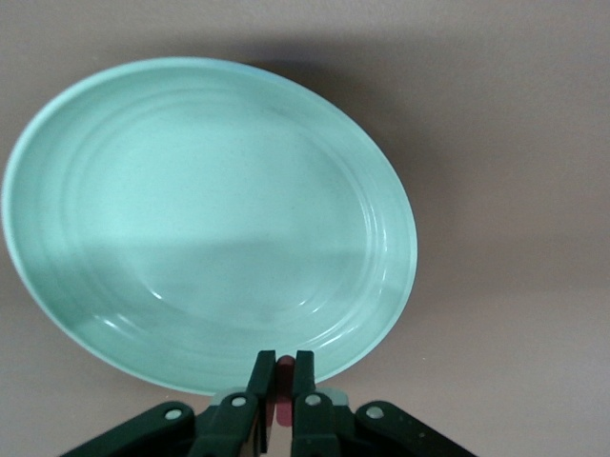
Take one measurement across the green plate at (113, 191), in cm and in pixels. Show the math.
Real span ≈ 18.8 cm
Edges: (9, 250), (407, 198)
Apparent span = √((407 - 9)² + (250 - 198)²) = 401 px
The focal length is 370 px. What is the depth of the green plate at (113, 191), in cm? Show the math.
Depth = focal length × real span / apparent span = 370 × 18.8 / 401 = 17.3 cm
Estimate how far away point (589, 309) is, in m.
0.235
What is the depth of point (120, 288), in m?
0.213
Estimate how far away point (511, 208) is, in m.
0.196
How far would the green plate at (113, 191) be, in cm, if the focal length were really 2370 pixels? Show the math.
Depth = focal length × real span / apparent span = 2370 × 18.8 / 401 = 111.1 cm
